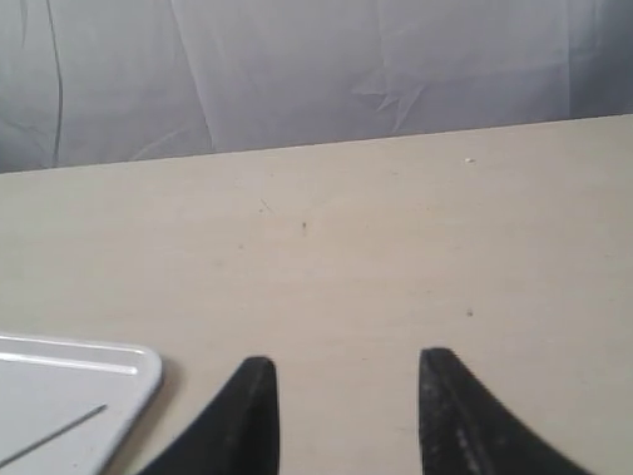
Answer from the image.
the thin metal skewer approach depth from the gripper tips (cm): 19
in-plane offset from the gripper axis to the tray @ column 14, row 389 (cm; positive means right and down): -21, 16
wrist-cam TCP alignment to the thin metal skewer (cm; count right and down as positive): -18, 17
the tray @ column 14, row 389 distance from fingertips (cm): 36
